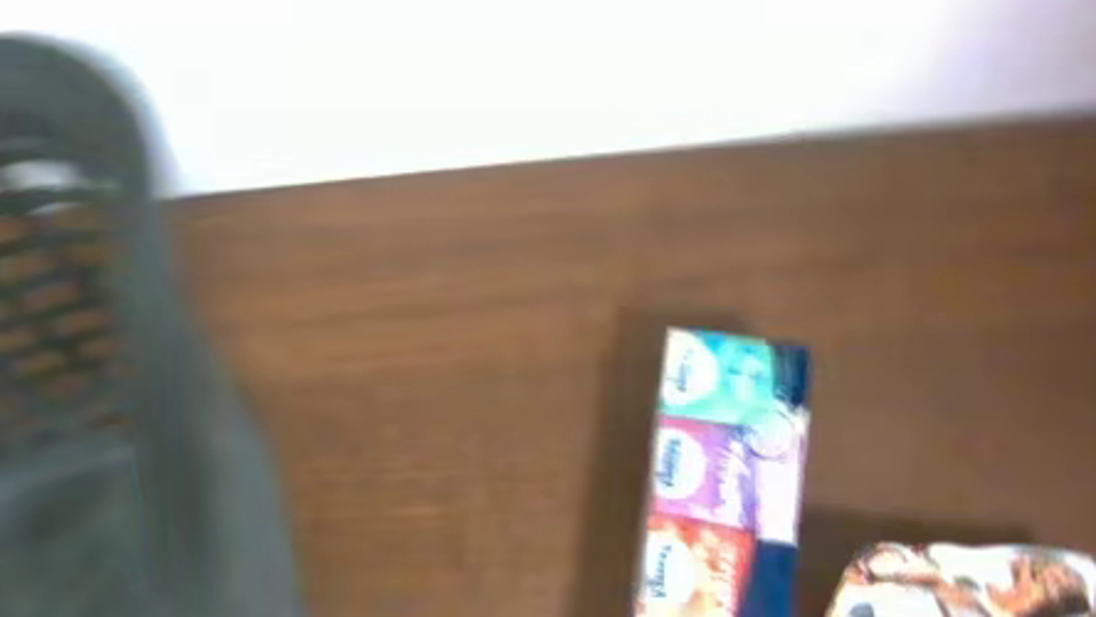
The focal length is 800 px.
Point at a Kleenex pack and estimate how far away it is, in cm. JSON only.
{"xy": [709, 593], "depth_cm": 38.5}
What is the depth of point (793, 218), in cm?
51.6
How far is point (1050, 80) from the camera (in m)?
0.50
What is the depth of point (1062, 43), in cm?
47.0
